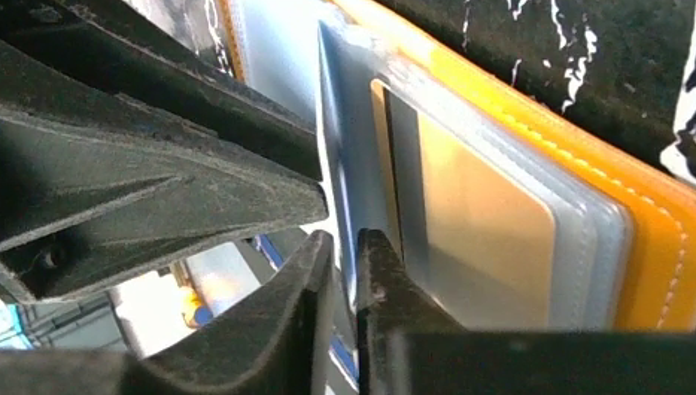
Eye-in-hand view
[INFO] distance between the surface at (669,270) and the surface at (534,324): 3.3cm
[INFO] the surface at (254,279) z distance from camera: 41.9cm
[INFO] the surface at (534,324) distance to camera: 11.4cm
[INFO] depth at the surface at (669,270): 8.5cm
